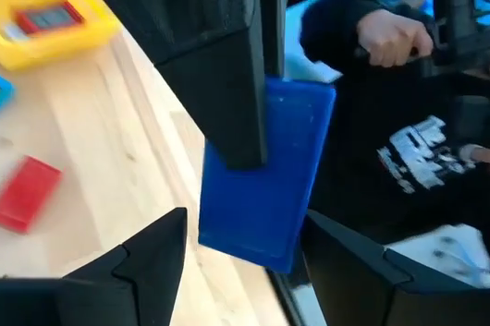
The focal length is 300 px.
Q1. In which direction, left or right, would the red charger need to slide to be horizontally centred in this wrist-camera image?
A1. Right

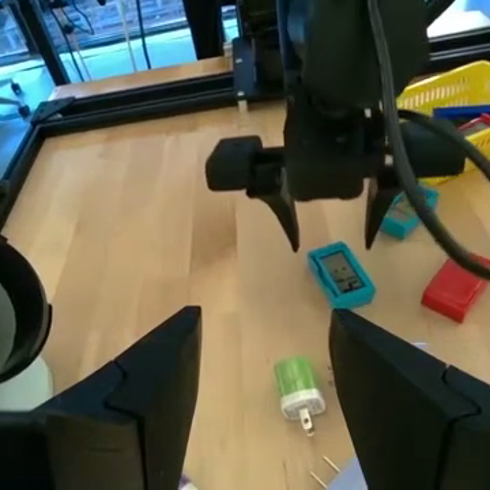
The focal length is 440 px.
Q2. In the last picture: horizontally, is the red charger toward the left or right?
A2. Right

